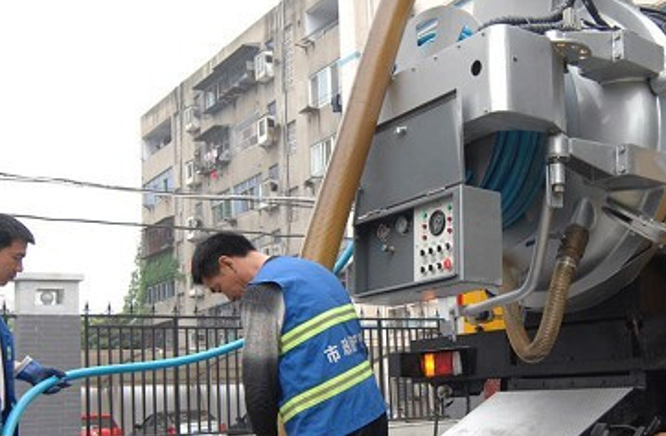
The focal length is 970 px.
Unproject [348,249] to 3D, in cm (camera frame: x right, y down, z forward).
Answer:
(8, 14, 442)

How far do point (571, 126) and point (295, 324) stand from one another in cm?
157

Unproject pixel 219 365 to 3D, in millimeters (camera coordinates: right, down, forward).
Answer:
(-1424, 1891, 12670)

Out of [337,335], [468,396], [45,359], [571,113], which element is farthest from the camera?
[45,359]

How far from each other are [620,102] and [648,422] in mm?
1478

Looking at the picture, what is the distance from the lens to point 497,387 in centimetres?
530

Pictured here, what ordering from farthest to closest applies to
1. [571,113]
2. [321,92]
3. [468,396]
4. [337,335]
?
[321,92] → [468,396] → [571,113] → [337,335]

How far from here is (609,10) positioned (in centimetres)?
454

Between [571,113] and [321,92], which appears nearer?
[571,113]

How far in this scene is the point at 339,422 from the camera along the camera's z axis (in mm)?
3465

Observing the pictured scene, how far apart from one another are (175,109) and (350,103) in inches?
1900

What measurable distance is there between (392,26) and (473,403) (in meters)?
2.55

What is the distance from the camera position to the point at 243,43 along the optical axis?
41.1 metres

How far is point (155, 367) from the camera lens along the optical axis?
4598mm

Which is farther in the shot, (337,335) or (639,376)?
(639,376)

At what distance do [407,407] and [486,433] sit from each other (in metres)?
9.02

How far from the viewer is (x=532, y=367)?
16.3 ft

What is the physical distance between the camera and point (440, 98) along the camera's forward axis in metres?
4.02

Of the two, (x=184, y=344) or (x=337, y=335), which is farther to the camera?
(x=184, y=344)

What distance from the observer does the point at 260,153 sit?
1570 inches

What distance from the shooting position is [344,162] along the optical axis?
13.4 ft

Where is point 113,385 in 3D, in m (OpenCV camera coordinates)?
(-2.54, 1.97, 11.75)

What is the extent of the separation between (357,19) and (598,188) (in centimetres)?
2779
